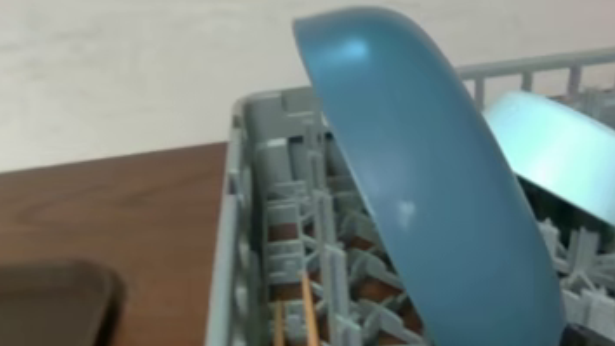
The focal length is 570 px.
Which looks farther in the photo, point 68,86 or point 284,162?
point 68,86

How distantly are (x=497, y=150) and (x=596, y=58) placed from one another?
32.9 centimetres

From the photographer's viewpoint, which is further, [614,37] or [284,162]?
[614,37]

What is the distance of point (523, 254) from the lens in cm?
19.7

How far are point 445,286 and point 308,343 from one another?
0.588 ft

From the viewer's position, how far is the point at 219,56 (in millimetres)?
588

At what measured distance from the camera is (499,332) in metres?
0.194

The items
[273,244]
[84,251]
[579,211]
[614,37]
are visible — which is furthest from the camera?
[614,37]

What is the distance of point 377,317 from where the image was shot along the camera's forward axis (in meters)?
0.345

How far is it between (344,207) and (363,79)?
278 mm

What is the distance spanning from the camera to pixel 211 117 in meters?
0.618

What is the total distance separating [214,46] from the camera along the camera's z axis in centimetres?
58.2

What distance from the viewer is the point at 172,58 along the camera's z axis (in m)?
0.582

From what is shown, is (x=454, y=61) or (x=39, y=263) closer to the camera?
(x=39, y=263)

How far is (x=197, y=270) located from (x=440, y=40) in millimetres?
356

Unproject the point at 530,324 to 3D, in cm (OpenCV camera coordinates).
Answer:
(7.6, 5.2, 20.0)

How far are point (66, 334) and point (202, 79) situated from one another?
1.014 ft

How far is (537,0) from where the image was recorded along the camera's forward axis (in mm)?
600

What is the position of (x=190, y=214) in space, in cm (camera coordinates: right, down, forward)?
(-10.7, 3.8, 50.8)

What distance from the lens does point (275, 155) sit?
0.487 m

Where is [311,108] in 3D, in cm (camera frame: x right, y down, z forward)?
(0.3, -5.4, 47.7)

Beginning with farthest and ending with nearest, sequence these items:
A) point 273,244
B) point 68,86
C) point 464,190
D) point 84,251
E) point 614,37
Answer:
point 614,37 → point 68,86 → point 84,251 → point 273,244 → point 464,190

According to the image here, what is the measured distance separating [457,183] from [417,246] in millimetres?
25
